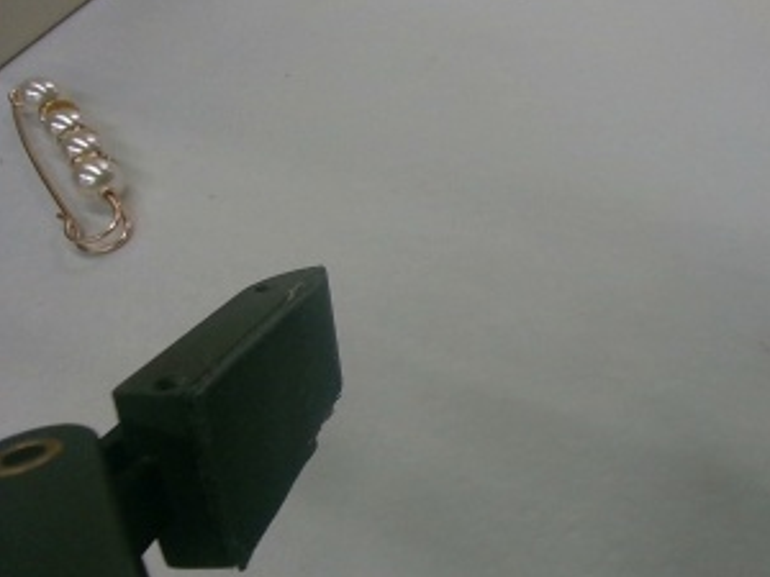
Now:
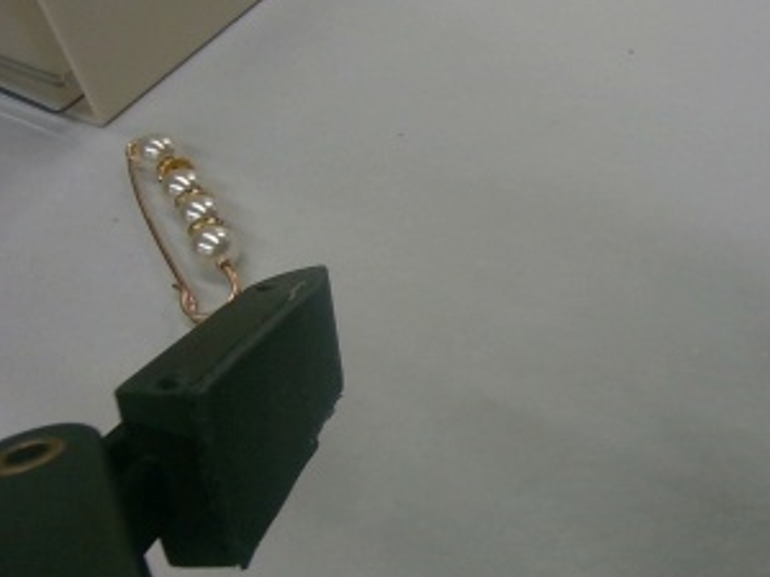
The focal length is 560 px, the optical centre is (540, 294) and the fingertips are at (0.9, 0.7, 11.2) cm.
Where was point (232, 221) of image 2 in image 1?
[117, 157]
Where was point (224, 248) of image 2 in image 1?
[106, 179]
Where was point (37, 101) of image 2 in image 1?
out of view
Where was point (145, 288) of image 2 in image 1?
[31, 221]
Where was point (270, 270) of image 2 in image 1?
[158, 205]
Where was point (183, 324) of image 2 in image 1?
[69, 251]
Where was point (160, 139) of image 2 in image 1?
[42, 83]
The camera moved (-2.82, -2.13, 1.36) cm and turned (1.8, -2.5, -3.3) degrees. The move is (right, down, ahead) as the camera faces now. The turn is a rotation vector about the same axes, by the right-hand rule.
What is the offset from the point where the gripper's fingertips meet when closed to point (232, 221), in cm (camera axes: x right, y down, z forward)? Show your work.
Same point in image 1: (117, 157)
Lens distortion: small
Corrected for the turn = (117, 157) rotated by (-1.8, 2.5, 3.3) degrees = (165, 157)
Disparity in x = 165 - 232 = -67 px
Pixels from centre = 165 - 540 = -375 px
Depth = (focal length * move right - pixels from centre * move ahead) / disparity = (560 * (-2.82) - (-375) * 1.36) / (-67) = (-1579.2 - (-510)) / (-67) = -1069.2 / (-67) = 16.0 cm
Right of the camera = (x - centre x) * depth / focal length = (232 - 540) * 16.0 / 560 = -8.8 cm
Down from the camera = (y - centre y) * depth / focal length = (221 - 294) * 16.0 / 560 = -2.1 cm
Offset = (right, down, depth) - fingertips = (-8.8, -2.1, 16.0) - (0.9, 0.7, 11.2) = (-9.7, -2.8, 4.8) cm
Would closing now pinch that exact spot? no
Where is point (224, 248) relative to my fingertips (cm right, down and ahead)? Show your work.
Same point in image 1: (106, 179)
Lens distortion: small
Corrected for the turn = (106, 179) rotated by (-1.8, 2.5, 3.3) degrees = (153, 177)
Disparity in x = 153 - 224 = -71 px
Pixels from centre = 153 - 540 = -387 px
Depth = (focal length * move right - pixels from centre * move ahead) / disparity = (560 * (-2.82) - (-387) * 1.36) / (-71) = (-1579.2 - (-526.32)) / (-71) = -1052.88 / (-71) = 14.8 cm
Right of the camera = (x - centre x) * depth / focal length = (224 - 540) * 14.8 / 560 = -8.4 cm
Down from the camera = (y - centre y) * depth / focal length = (248 - 294) * 14.8 / 560 = -1.2 cm
Offset = (right, down, depth) - fingertips = (-8.4, -1.2, 14.8) - (0.9, 0.7, 11.2) = (-9.3, -1.9, 3.6) cm
Would closing now pinch that exact spot? no
